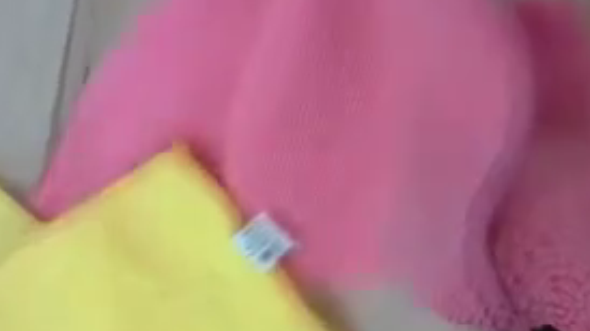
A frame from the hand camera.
### Compute the depth of the point at (250, 246) in camera coordinates.
A. 21.2 centimeters
B. 32.8 centimeters
B

### Compared with the point at (341, 196), is the point at (48, 63) closer to the camera?
A. Yes
B. No
B

### Is the point at (205, 194) out past 71 centimeters from the camera?
A. No
B. Yes
A

